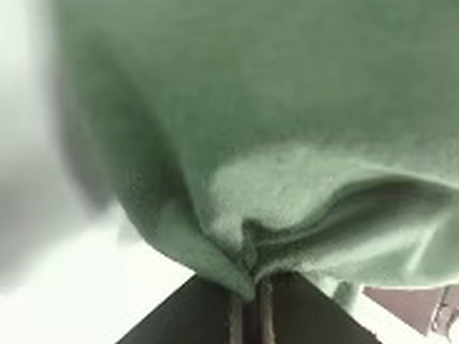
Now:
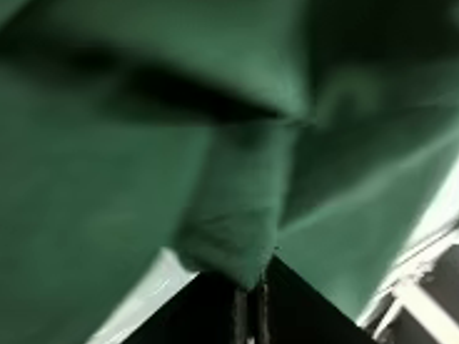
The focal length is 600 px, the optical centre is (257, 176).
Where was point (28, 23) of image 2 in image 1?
out of view
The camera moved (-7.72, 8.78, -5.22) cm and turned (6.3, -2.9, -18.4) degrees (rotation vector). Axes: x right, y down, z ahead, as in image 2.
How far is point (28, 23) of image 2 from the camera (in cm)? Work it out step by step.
In image 1: out of view, so can't triangulate
Depth ~ 12.7 cm
